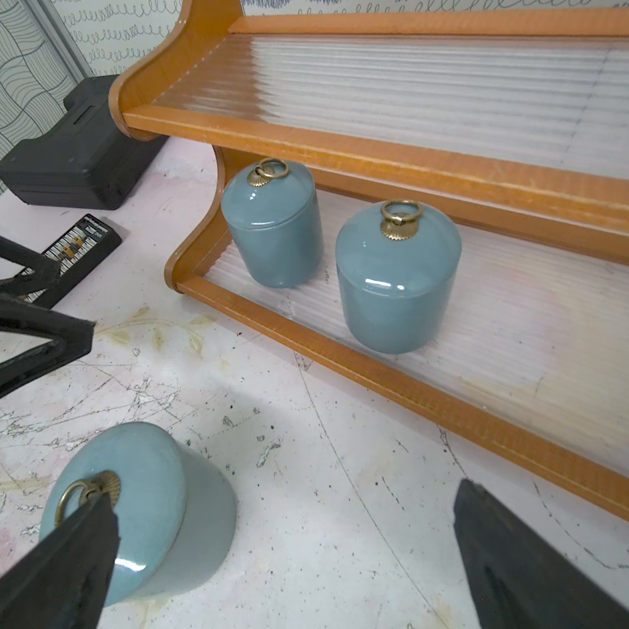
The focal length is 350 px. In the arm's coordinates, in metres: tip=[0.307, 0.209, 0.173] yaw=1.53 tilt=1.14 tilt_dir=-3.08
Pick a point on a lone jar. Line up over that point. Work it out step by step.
Lone jar: pixel (139, 507)
Where the gripper would land: (336, 562)
Gap right in the picture ≈ -0.087 m
Gap up in the picture ≈ 0.014 m
Picture right, in the arm's axes = (cos(yaw), sin(yaw)) = (cos(1.53), sin(1.53)) = (0.041, 0.999)
Picture up, in the arm's axes = (-sin(yaw), cos(yaw)) = (-0.999, 0.041)
Move = gap right * picture right + gap up * picture up = -0.087 * (0.041, 0.999) + 0.014 * (-0.999, 0.041) = (-0.018, -0.086) m
Target = tip + move = (0.307, 0.209) + (-0.018, -0.086) = (0.289, 0.123) m
Distance to move = sqrt((-0.018)^2 + (-0.086)^2) = 0.088 m
Lined up before the move (within 0.02 m)? 0.088 >= 0.02, so no
